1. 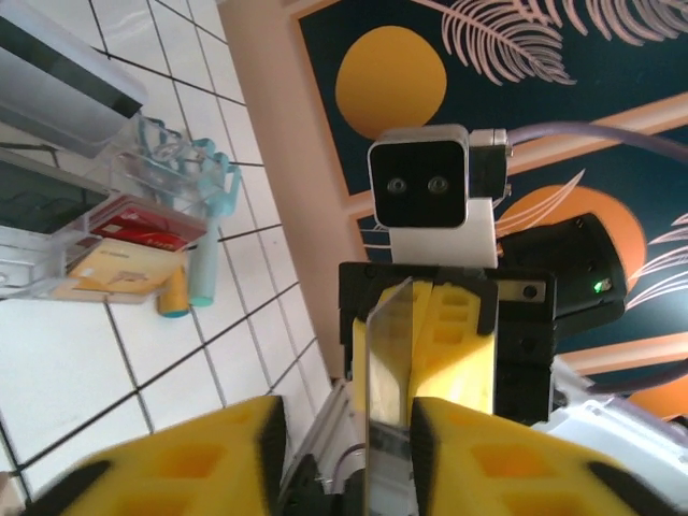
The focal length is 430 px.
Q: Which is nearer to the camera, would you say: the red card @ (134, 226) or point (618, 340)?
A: the red card @ (134, 226)
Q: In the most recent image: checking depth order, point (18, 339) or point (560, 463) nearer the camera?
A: point (560, 463)
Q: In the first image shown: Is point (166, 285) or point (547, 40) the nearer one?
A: point (166, 285)
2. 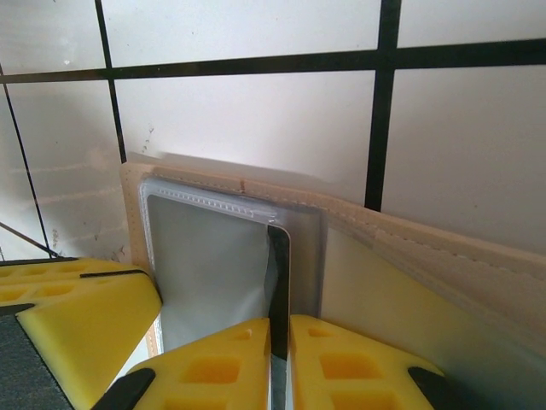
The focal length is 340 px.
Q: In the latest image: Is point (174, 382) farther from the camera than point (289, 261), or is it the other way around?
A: point (289, 261)
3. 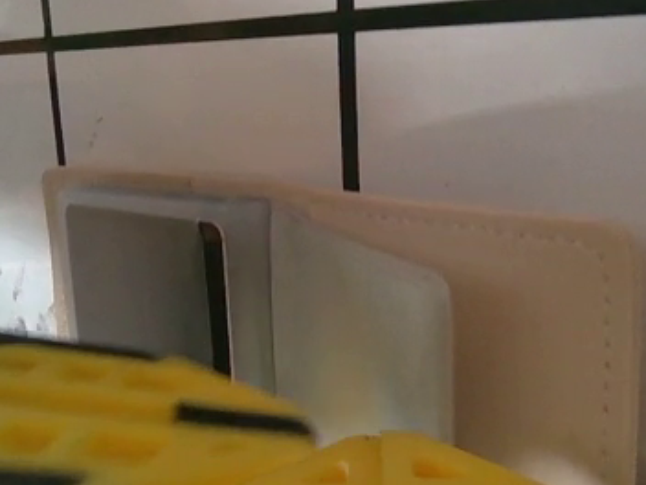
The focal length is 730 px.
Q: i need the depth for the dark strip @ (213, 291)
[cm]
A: approx. 14.9 centimeters
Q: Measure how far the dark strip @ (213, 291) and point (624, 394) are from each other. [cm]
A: approx. 8.1 centimeters
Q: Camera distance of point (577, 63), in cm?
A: approx. 10.0 centimeters
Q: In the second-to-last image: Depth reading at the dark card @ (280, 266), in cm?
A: approx. 9.3 centimeters
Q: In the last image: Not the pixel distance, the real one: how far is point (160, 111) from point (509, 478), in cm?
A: approx. 11.8 centimeters
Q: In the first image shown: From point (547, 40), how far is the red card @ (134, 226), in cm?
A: approx. 63.8 centimeters
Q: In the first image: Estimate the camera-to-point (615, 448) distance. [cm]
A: approx. 32.3 centimeters
